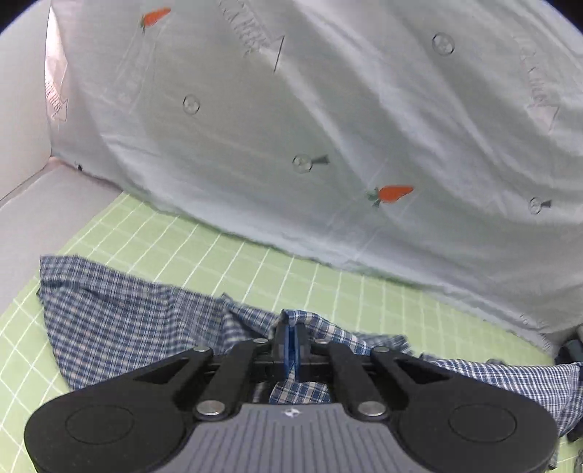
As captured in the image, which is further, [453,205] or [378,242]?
[378,242]

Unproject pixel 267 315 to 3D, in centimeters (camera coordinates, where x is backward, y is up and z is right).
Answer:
(-30.1, -5.7, -2.5)

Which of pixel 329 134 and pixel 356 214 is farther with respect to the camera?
pixel 356 214

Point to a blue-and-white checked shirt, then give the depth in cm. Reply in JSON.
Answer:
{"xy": [121, 320], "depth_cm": 26.9}

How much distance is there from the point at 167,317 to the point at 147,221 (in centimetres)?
18.2

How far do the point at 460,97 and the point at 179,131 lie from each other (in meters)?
0.40

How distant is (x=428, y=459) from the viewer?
3.9cm

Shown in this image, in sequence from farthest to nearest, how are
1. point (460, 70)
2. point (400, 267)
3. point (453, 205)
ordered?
point (400, 267), point (453, 205), point (460, 70)

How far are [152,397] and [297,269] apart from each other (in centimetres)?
34.0

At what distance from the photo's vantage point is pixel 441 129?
0.943 feet

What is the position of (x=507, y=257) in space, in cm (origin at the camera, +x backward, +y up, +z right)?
(-39.5, 1.4, 41.0)

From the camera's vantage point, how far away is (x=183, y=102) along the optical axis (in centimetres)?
32.5

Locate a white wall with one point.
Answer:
(22, 126)

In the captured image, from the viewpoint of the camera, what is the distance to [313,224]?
0.44 m

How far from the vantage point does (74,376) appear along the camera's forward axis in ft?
0.67

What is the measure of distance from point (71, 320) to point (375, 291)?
41.8cm

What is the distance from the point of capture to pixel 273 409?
2.37 inches

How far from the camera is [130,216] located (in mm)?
382

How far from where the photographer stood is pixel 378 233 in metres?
0.43

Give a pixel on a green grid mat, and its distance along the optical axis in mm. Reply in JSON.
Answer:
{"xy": [226, 255], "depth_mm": 380}
